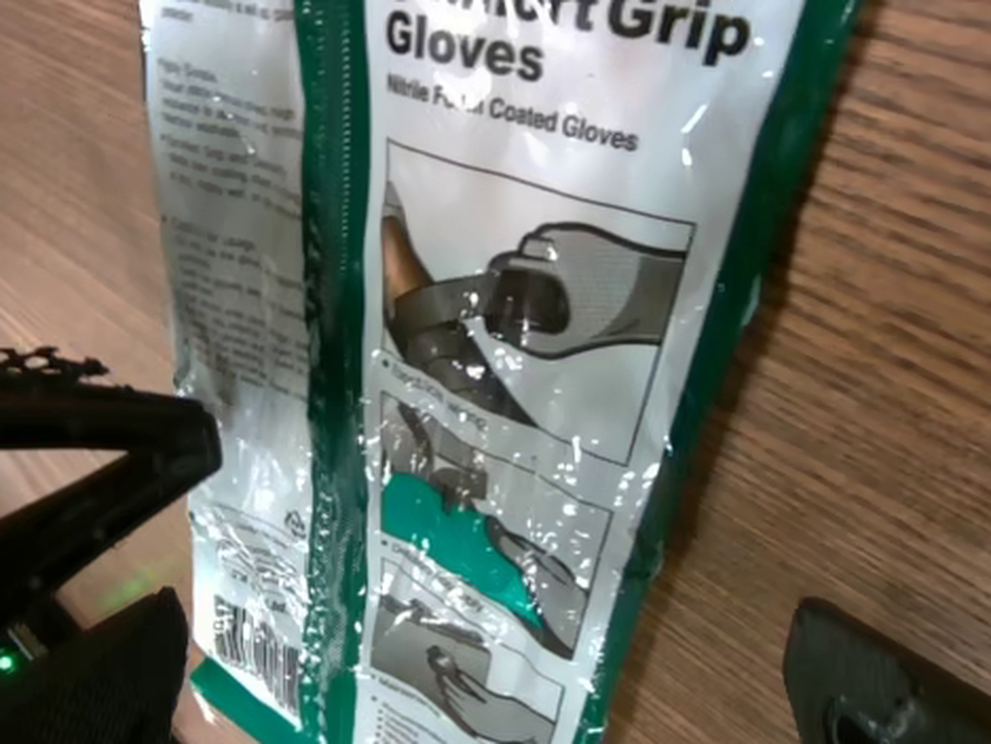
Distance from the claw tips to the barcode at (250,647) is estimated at 0.140 m.
